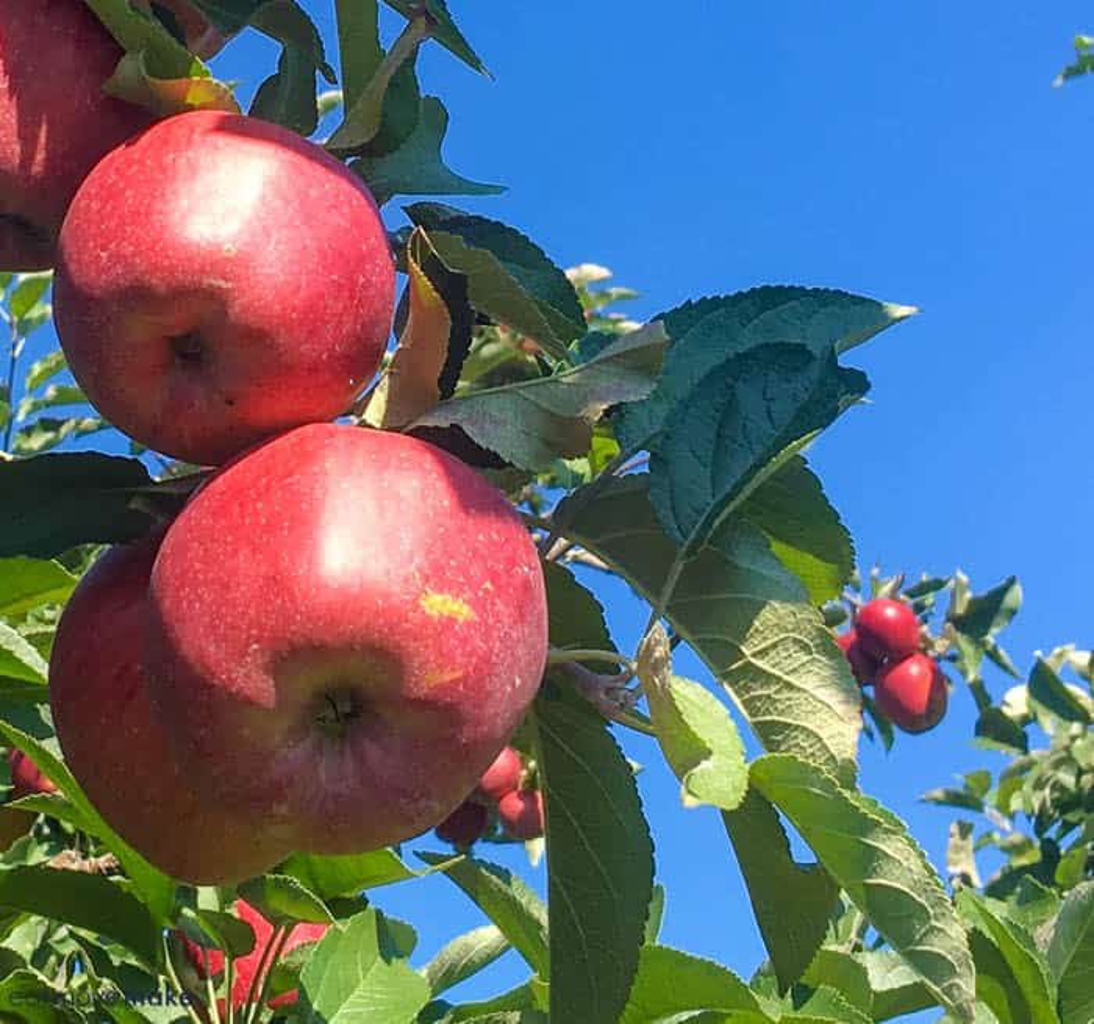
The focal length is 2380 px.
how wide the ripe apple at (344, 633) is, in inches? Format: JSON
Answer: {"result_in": 3.1}
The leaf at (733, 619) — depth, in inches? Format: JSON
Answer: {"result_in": 18.6}
